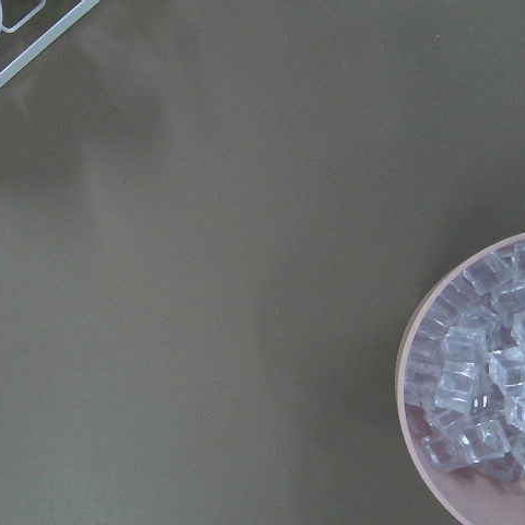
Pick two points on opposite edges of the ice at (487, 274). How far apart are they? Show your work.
True span: about 1.8 cm
Edge pixels: (479, 261), (495, 285)
Span in the image = sqrt((495 - 479)^2 + (285 - 261)^2) = 29 px
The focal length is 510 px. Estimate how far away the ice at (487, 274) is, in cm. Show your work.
Distance from the camera = focal length * true span / span in the image = 510 * 1.8 / 29 = 31.7 cm
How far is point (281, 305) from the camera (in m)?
0.413
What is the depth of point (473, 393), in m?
0.328
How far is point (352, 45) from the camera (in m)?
0.408
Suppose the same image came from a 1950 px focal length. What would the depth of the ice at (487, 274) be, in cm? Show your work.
Distance from the camera = focal length * true span / span in the image = 1950 * 1.8 / 29 = 121.0 cm
